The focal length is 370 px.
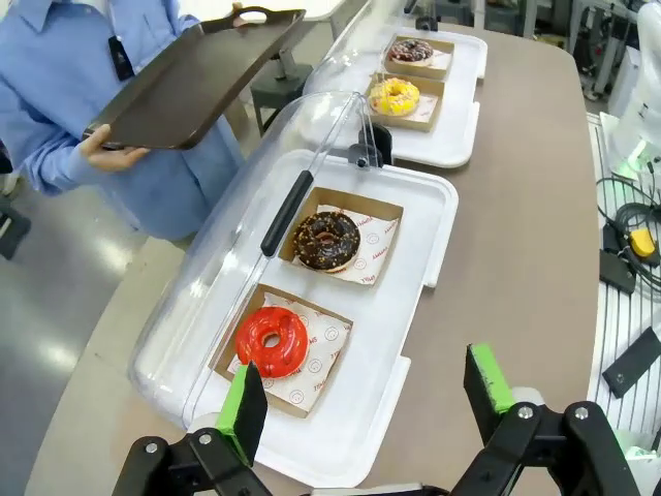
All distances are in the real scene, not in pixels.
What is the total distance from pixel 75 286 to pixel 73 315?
0.165 m

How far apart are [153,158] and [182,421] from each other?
1.926 ft

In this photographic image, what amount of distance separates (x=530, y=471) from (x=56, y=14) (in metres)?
0.995

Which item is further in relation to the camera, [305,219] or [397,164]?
[397,164]

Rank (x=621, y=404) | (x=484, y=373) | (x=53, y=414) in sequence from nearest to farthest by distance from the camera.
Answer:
1. (x=484, y=373)
2. (x=621, y=404)
3. (x=53, y=414)

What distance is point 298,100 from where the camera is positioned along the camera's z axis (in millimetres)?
463

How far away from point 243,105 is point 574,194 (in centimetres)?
193.5

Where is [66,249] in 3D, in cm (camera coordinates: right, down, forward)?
(-148.4, -2.0, 175.1)

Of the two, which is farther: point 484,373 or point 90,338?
point 90,338

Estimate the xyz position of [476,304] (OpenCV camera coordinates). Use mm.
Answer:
(194, 68, 466)

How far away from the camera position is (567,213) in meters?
0.513

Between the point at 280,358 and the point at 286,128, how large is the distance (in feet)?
0.894

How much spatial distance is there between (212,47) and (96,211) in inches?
66.13

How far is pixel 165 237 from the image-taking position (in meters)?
0.880

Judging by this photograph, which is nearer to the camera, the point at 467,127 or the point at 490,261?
the point at 490,261

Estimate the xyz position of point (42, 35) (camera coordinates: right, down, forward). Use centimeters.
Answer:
(-50.1, -38.0, 43.0)

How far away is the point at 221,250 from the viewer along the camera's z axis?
0.342m

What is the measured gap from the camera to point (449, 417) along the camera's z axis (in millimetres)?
400

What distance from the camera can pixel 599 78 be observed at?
1.766 m

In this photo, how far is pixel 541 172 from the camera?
558mm

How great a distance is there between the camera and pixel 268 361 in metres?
0.430

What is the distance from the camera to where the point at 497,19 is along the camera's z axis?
1.804 m

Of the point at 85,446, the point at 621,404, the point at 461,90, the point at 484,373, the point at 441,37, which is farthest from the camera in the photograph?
the point at 85,446
